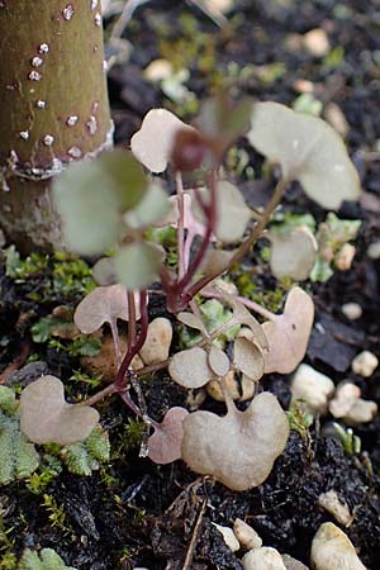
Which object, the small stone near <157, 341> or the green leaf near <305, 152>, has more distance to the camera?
the small stone
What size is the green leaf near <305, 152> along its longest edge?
0.015 m
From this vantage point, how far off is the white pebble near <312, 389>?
0.177 m
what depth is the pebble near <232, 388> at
0.166 m
